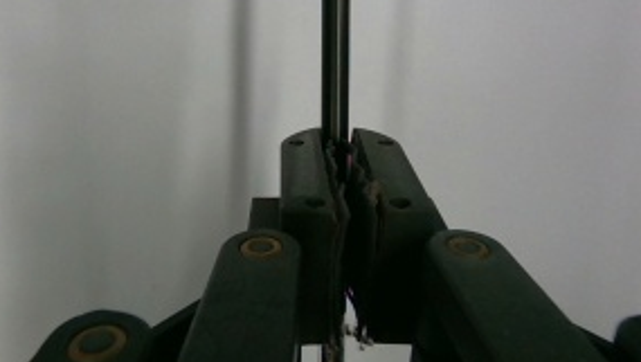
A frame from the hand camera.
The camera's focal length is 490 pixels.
The distance between the lens and the spot at pixel (x=381, y=59) is 0.168 m.
Relative to the camera, the rod at (x=333, y=10) sits at a depth of 0.085 m.
Measured in 3D, the distance from the rod at (x=333, y=10) to the spot at pixel (x=381, y=59) is 0.086 m.
The spot at pixel (x=567, y=70) appears at a camera distance of 0.173 m.
From where the picture was taken, the spot at pixel (x=264, y=259) is about 0.069 m away.
